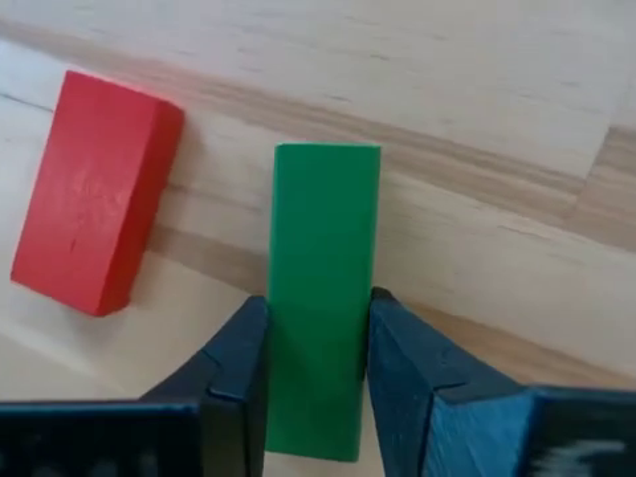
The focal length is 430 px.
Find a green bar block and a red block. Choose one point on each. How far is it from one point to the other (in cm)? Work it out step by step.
Green bar block: pixel (326, 172), depth ≈ 8.9 cm
Red block: pixel (111, 143), depth ≈ 9.5 cm
Difference in the image plane ≈ 4.7 cm
Depth difference = 9.5 - 8.9 = 0.6 cm
Distance = √(difference in the image plane² + depth difference²) = √(4.7² + 0.6²) = 4.7 cm
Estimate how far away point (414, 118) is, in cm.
9.2
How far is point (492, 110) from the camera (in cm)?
8.9
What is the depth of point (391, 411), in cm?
7.6
